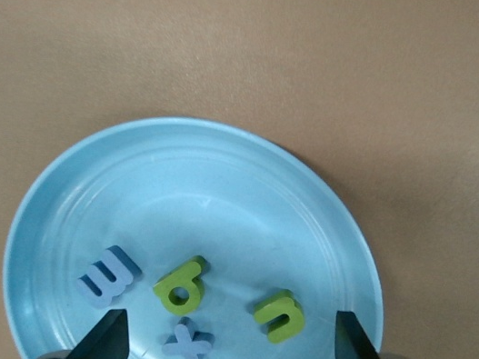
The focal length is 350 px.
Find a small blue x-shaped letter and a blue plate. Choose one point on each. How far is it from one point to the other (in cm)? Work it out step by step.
Small blue x-shaped letter: pixel (187, 343), depth: about 20.0 cm
Blue plate: pixel (171, 189), depth: about 18.8 cm
Gap in the image plane: about 8.8 cm
Depth gap = 20.0 - 18.8 = 1.2 cm
Total distance = sqrt(gap in the image plane^2 + depth gap^2) = sqrt(8.8^2 + 1.2^2) = 8.9 cm
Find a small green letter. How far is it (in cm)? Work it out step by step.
Location: (179, 289)
Opposite edges: (174, 269), (198, 305)
Size in pixels = sqrt((198 - 174)^2 + (305 - 269)^2) = 43 px
Physical size: about 2.4 cm
Distance from the camera = focal length * physical size / size in pixels = 350 * 2.4 / 43 = 19.5 cm
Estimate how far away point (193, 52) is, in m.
0.179
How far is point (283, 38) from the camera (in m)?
0.172
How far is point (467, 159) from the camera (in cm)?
17.2
